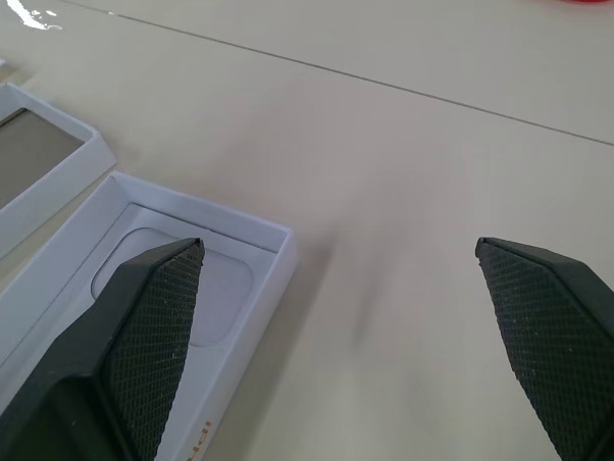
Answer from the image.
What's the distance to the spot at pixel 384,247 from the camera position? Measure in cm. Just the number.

19.6

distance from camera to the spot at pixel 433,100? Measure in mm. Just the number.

251

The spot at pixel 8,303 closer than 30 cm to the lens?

Yes

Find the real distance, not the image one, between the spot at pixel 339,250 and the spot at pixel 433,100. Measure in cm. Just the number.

12.3

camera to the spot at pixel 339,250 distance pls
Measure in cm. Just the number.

19.8

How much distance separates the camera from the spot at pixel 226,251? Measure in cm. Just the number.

19.9

